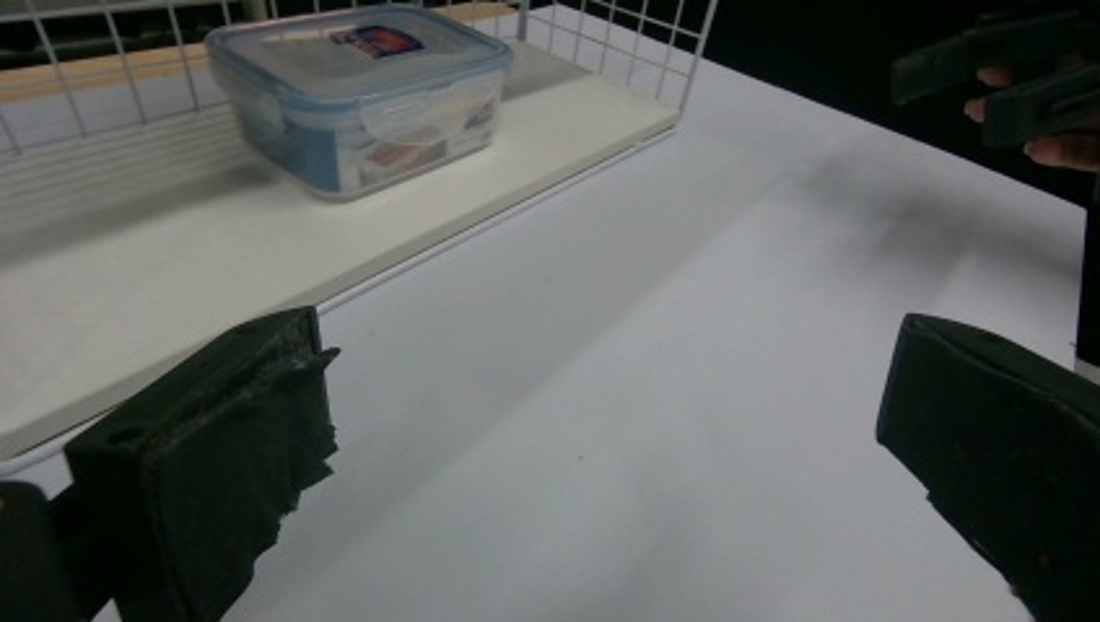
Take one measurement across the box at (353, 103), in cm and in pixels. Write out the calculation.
Actual size ≈ 12.1 cm
Edges: (240, 119), (502, 83)
Size in the image = sqrt((502 - 240)^2 + (119 - 83)^2) = 264 px
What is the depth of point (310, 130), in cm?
22.4
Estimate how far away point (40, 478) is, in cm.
15.8
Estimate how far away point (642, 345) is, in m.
0.234
